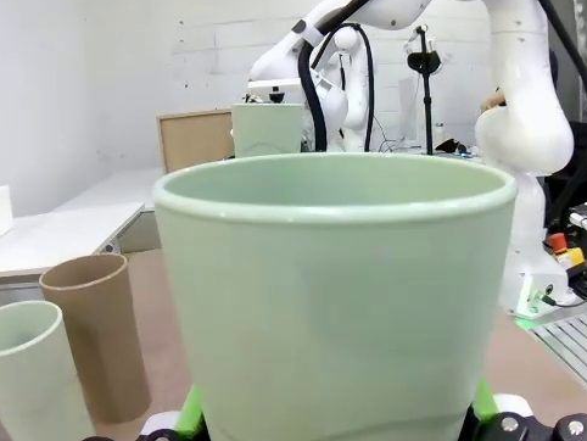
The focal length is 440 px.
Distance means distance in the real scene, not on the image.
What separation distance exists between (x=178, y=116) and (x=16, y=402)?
80.15 inches

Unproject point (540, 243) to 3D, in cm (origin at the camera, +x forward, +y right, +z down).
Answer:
(78.3, 49.0, 4.2)

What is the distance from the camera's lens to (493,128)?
0.760 m

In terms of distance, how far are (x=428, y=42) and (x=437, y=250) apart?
2.182 m

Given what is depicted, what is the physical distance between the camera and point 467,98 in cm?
356.9

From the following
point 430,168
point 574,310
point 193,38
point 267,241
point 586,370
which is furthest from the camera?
point 193,38

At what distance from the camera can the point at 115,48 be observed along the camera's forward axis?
3.090 metres

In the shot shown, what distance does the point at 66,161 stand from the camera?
2513 millimetres

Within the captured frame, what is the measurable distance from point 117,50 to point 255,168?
3.536 m

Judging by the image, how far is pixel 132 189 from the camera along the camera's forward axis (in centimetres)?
220.1

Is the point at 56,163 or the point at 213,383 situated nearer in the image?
the point at 213,383

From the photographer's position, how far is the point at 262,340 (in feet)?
0.223

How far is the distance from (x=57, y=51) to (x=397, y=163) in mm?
2923

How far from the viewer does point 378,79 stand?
9.875 ft

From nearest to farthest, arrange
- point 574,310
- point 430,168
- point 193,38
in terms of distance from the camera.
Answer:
point 430,168 < point 574,310 < point 193,38

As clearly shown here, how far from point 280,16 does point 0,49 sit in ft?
7.073

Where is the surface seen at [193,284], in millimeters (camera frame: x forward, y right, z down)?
(73, -17, 11)

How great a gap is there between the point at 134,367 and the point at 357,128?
1.615 m

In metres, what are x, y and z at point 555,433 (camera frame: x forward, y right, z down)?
(0.080, 0.060, 0.048)

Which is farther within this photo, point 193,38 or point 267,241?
point 193,38

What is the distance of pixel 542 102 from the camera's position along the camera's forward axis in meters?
0.660

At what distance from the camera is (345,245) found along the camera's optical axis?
0.197ft

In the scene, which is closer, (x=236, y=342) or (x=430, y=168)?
(x=236, y=342)
